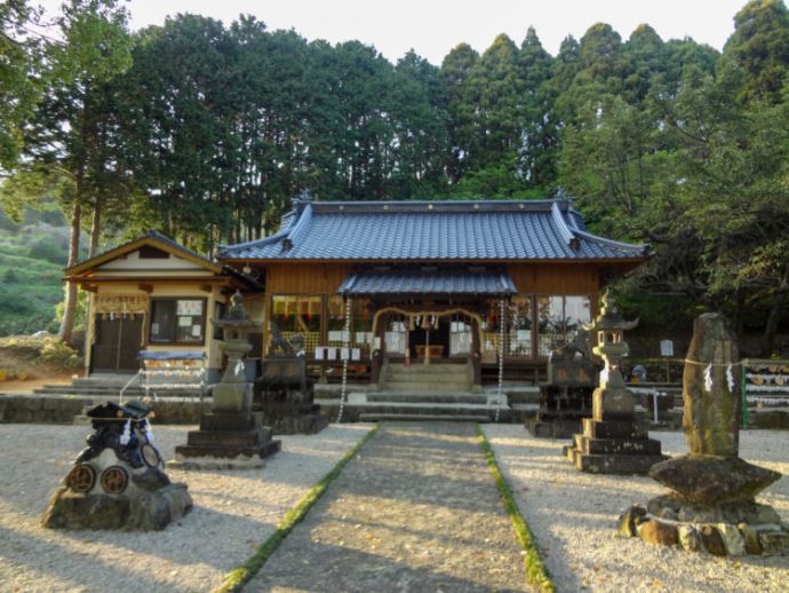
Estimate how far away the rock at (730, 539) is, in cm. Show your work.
Opposite edges: (725, 523), (739, 556)
Physical size ~ 28.2 cm
Apparent size = sqrt((739 - 725)**2 + (556 - 523)**2) = 36 px
Focal length ~ 500 px
Distance = focal length * physical size / apparent size = 500 * 28.2 / 36 = 391.7 cm
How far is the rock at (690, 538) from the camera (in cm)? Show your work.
Opposite edges: (688, 524), (689, 551)
Physical size ~ 21.9 cm
Apparent size = sqrt((689 - 688)**2 + (551 - 524)**2) = 27 px
Distance = focal length * physical size / apparent size = 500 * 21.9 / 27 = 405.6 cm
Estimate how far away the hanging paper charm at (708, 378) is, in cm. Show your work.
Opposite edges: (707, 364), (708, 392)
Physical size ~ 24.9 cm
Apparent size = sqrt((708 - 707)**2 + (392 - 364)**2) = 28 px
Distance = focal length * physical size / apparent size = 500 * 24.9 / 28 = 444.6 cm
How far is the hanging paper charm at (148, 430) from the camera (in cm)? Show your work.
Opposite edges: (146, 417), (151, 443)
Physical size ~ 26.9 cm
Apparent size = sqrt((151 - 146)**2 + (443 - 417)**2) = 26 px
Distance = focal length * physical size / apparent size = 500 * 26.9 / 26 = 517.3 cm
